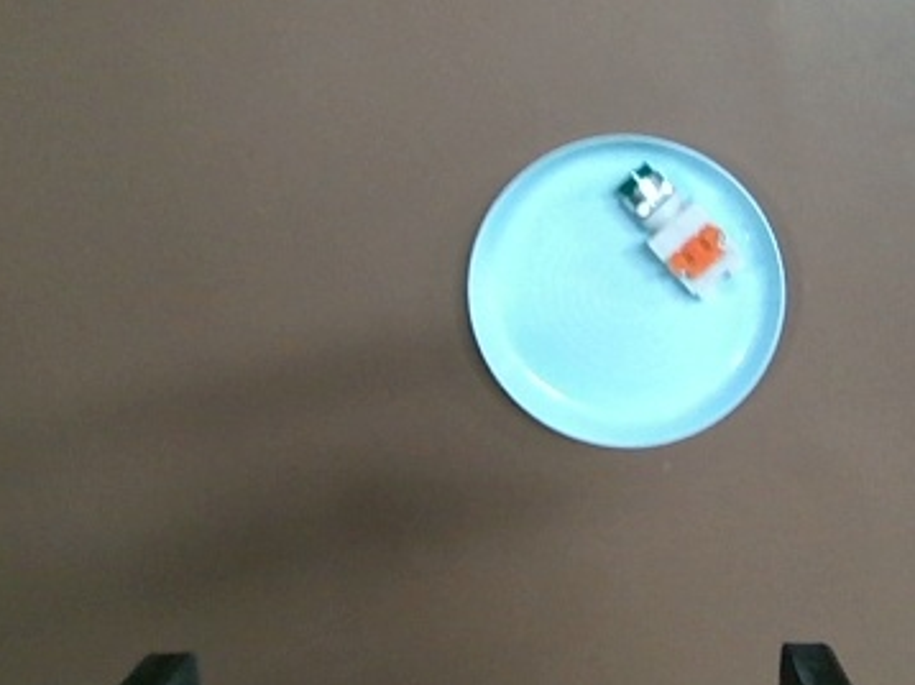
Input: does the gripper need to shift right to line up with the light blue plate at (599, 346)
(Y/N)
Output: Y
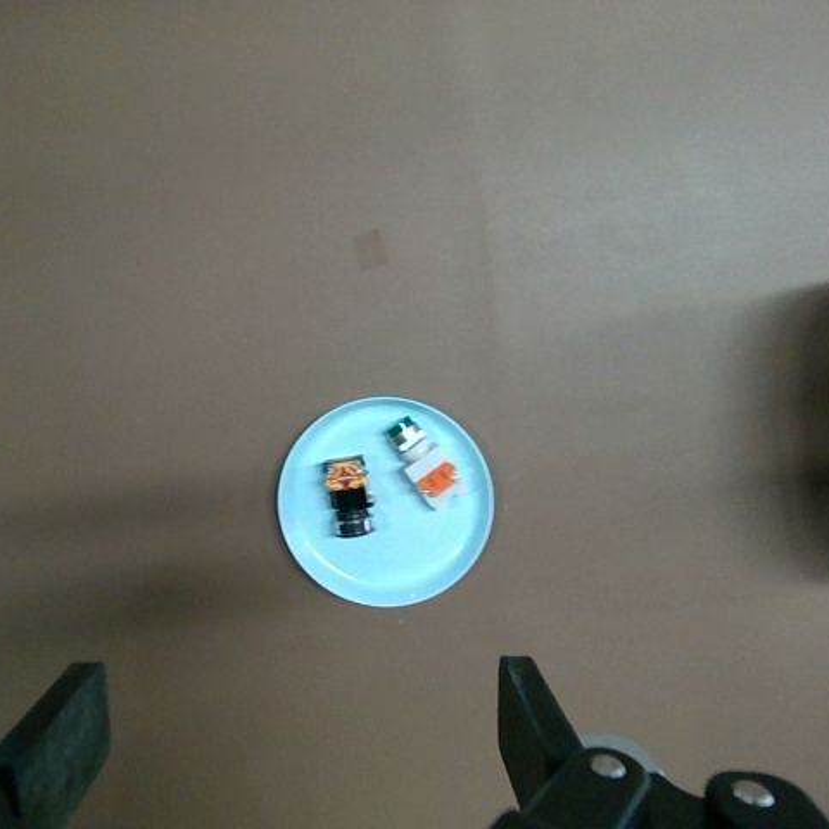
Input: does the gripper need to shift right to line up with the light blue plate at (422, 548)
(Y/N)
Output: Y
